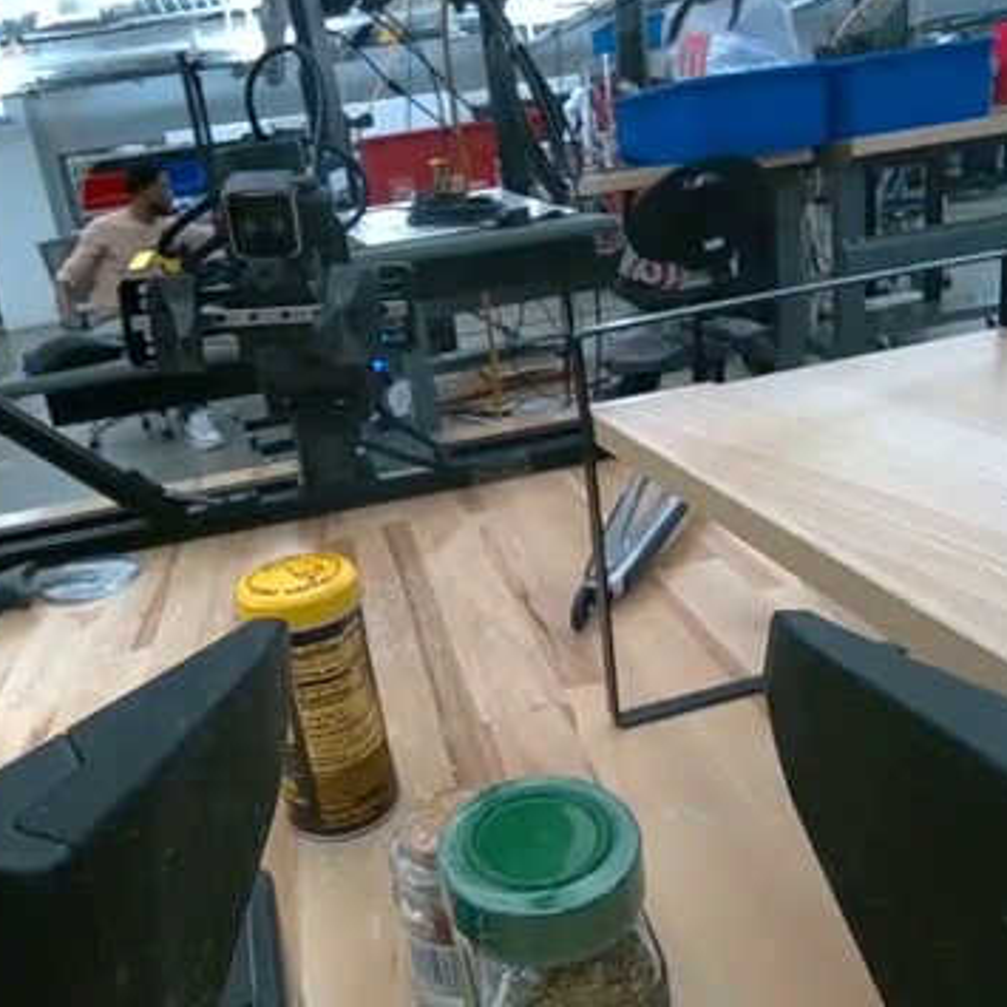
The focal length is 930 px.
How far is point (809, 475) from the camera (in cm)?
27.4
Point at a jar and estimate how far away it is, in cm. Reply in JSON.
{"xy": [415, 906], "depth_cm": 28.0}
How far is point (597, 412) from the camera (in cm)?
37.2
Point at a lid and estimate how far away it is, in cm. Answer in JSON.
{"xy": [543, 875], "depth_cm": 19.1}
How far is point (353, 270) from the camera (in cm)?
57.8
